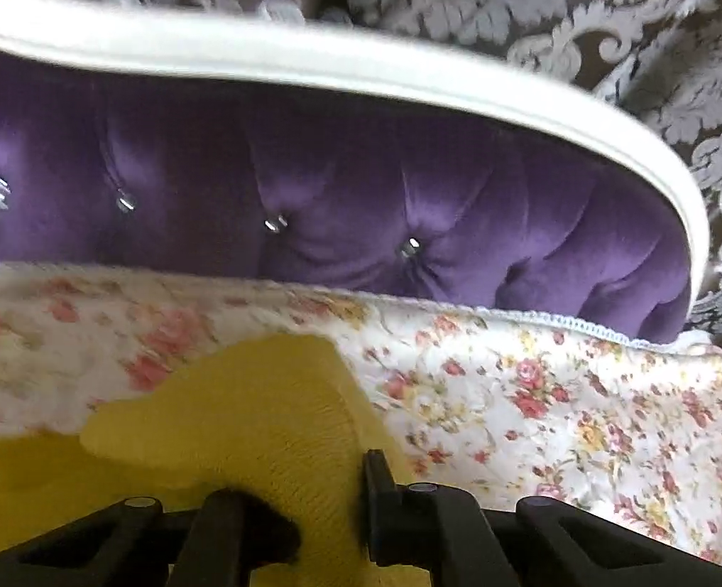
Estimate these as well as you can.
* **lens-to-pixel (389, 314) distance (cm):** 36
* **range to pixel (581, 257) (cm):** 41
* **pixel (500, 438) depth value (cm):** 33
* **distance from camera to pixel (8, 164) (cm):** 27
* **depth to pixel (458, 41) (cm):** 35
* **pixel (519, 108) depth estimate (cm):** 36
* **distance camera to pixel (643, 77) (cm):** 42
